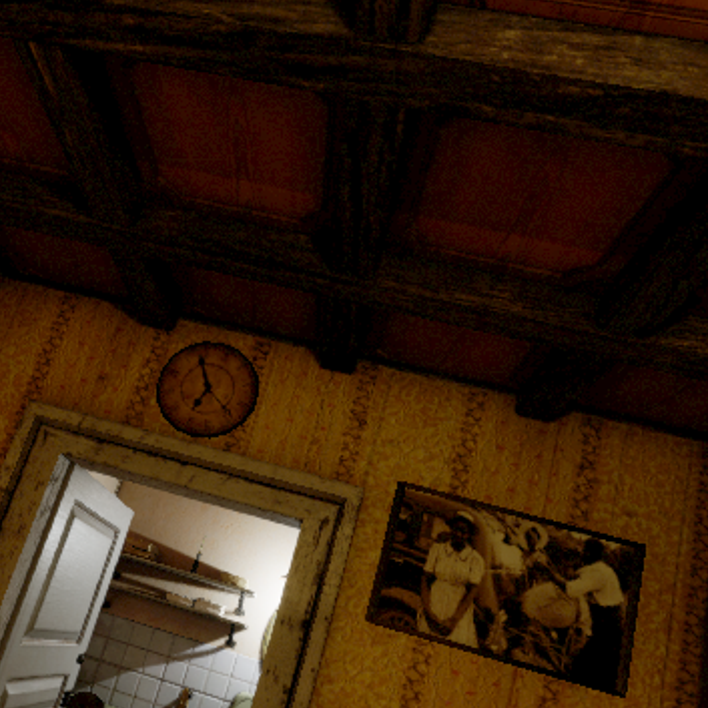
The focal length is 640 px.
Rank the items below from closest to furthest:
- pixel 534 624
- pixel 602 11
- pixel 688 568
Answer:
pixel 602 11
pixel 534 624
pixel 688 568

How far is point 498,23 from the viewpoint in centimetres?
150

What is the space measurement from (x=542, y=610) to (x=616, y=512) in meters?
0.52

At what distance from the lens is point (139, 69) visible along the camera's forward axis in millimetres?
1795

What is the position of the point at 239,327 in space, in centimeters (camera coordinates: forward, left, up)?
(296, 54, 11)

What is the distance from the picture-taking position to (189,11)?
147cm

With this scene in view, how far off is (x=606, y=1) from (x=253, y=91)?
810 millimetres

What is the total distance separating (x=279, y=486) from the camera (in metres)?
2.64

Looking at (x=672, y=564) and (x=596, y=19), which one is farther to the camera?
(x=672, y=564)

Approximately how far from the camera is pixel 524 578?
2.58 meters

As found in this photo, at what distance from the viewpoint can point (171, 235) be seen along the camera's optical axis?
7.36 ft

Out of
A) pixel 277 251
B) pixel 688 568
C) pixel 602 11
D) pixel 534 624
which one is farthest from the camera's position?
pixel 688 568

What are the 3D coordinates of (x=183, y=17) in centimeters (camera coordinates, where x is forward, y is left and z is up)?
(148, 38, 71)

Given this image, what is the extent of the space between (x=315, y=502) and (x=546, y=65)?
5.70 ft

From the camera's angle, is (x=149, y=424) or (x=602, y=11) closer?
(x=602, y=11)

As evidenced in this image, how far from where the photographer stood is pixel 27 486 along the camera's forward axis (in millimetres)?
2534

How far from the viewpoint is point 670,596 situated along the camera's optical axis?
2.61 meters

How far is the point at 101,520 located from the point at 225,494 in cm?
108

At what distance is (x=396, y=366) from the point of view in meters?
2.94

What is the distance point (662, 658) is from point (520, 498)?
2.54 ft

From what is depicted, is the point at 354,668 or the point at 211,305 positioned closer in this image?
the point at 354,668

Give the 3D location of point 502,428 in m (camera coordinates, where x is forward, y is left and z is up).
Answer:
(2.86, -0.61, -0.34)

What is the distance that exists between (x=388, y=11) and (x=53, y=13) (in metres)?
0.77
